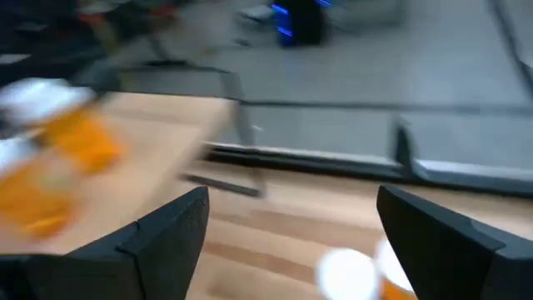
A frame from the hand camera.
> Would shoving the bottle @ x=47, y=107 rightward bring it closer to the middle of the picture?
yes
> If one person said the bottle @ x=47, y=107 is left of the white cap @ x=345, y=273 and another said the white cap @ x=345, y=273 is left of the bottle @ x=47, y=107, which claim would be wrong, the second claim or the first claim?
the second claim
